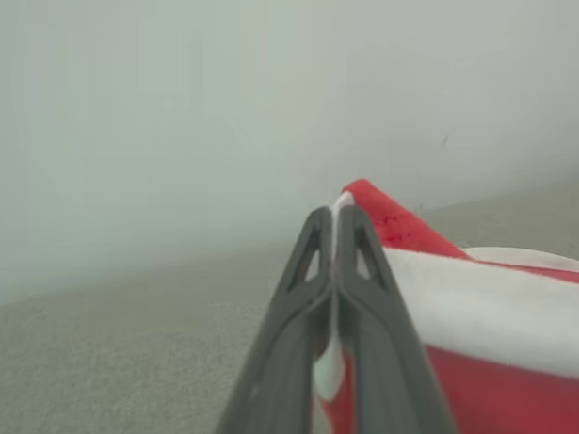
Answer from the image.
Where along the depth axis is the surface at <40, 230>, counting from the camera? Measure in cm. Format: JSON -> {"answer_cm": 50.5}
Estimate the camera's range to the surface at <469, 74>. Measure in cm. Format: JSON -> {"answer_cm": 51.5}
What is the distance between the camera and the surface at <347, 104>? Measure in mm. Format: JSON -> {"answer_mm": 505}
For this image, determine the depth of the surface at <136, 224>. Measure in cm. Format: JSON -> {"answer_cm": 52.4}
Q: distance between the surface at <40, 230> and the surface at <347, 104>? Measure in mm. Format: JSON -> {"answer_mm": 357}
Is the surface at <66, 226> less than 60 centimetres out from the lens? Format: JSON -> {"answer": true}
